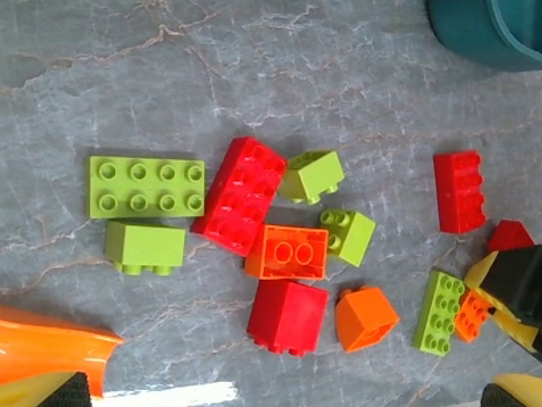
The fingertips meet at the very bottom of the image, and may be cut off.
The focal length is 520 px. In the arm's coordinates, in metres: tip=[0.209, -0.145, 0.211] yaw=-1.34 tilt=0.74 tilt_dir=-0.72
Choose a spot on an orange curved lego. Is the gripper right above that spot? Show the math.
Orange curved lego: pixel (17, 345)
Going straight down, the gripper lands at: (45, 262)
Gap right in the picture ≈ -0.018 m
Gap up in the picture ≈ -0.032 m
Picture right, in the arm's axes = (cos(yaw), sin(yaw)) = (cos(-1.34), sin(-1.34)) = (0.229, -0.973)
Picture up, in the arm's axes = (-sin(yaw), cos(yaw)) = (0.973, 0.229)
Move = gap right · picture right + gap up · picture up = -0.018 · (0.229, -0.973) + (-0.032) · (0.973, 0.229) = (-0.035, 0.010) m
New position = tip + move = (0.209, -0.145) + (-0.035, 0.010) = (0.174, -0.135) m
Length of the move = √((-0.035)² + 0.010²) = 0.036 m
Lined up (within 0.02 m)? 0.036 ≥ 0.02, so no
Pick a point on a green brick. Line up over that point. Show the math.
Green brick: pixel (127, 188)
Going straight down, the gripper lands at: (45, 262)
Gap right in the picture ≈ 0.039 m
Gap up in the picture ≈ 0.036 m
Picture right, in the arm's axes = (cos(yaw), sin(yaw)) = (cos(-1.34), sin(-1.34)) = (0.229, -0.973)
Picture up, in the arm's axes = (-sin(yaw), cos(yaw)) = (0.973, 0.229)
Move = gap right · picture right + gap up · picture up = 0.039 · (0.229, -0.973) + 0.036 · (0.973, 0.229) = (0.044, -0.030) m
New position = tip + move = (0.209, -0.145) + (0.044, -0.030) = (0.253, -0.175) m
Length of the move = √(0.044² + (-0.030)²) = 0.053 m
Lined up to begin with (within 0.02 m)? 0.053 ≥ 0.02, so no
